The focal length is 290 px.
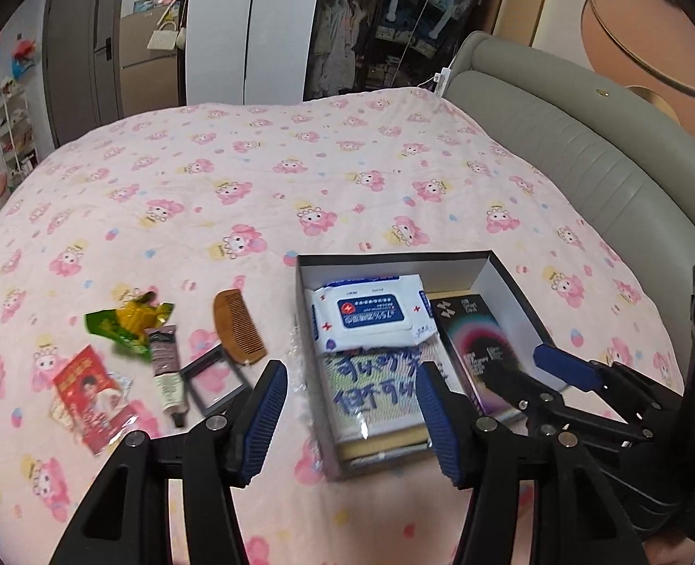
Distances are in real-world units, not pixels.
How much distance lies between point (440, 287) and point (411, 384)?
185 millimetres

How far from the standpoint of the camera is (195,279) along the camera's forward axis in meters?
0.40

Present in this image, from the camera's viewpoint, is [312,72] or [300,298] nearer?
[300,298]

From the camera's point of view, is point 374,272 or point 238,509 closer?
point 238,509

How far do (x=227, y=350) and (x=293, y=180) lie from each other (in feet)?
1.41

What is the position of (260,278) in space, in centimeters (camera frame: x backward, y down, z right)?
(-42.1, -0.6, -12.9)

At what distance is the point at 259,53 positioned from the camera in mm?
1304

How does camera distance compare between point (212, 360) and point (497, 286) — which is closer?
point (212, 360)

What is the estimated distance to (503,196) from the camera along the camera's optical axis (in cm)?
63.0

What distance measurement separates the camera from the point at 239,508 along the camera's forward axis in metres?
0.22

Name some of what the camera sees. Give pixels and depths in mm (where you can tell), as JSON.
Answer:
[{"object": "rainbow ring design", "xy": [473, 344]}, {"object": "brown wooden comb", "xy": [237, 328], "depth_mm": 357}, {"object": "pink cartoon-print bedspread", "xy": [265, 183], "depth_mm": 594}, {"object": "red printed packet", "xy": [91, 401]}, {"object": "small black-framed square", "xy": [213, 380], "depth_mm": 312}, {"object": "dark-capped cream tube", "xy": [166, 373], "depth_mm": 293}]

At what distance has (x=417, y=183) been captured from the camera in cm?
66.5

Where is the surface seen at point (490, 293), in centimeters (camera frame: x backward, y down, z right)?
(-42.4, 1.6, 22.7)

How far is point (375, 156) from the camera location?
2.469 ft

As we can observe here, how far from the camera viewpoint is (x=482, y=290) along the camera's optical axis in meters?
0.44

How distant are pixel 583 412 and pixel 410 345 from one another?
0.24 metres

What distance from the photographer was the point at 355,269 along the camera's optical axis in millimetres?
368

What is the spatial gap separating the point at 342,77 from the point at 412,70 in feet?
1.66
